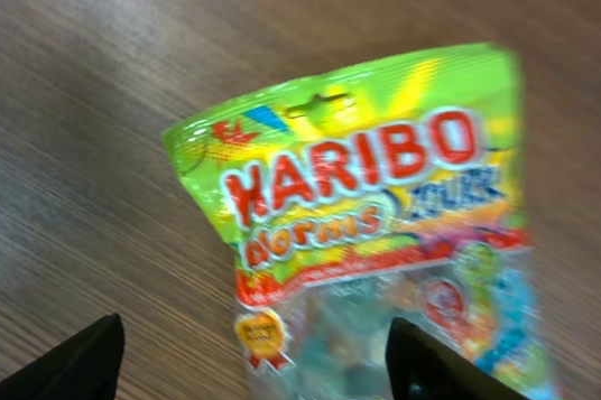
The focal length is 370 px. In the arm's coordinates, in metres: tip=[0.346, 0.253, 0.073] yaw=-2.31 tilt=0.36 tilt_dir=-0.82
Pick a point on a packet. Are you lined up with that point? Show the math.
Packet: at (349, 168)
Going straight down, the gripper lands at: (250, 272)
Gap right in the image ≈ 0.040 m
Gap up in the image ≈ 0.045 m
Image right, in the arm's axes = (cos(yaw), sin(yaw)) = (cos(-2.31), sin(-2.31)) = (-0.674, -0.739)
Image up, in the arm's axes = (-sin(yaw), cos(yaw)) = (0.739, -0.674)
Move = gap right × image right + gap up × image up = 0.040 × (-0.674, -0.739) + 0.045 × (0.739, -0.674) = (0.006, -0.060) m
Target = tip + move = (0.346, 0.253) + (0.006, -0.060) = (0.352, 0.193) m
Distance to move = √(0.006² + (-0.060)²) = 0.060 m
Lined up (within 0.02 m)? 0.060 ≥ 0.02, so no
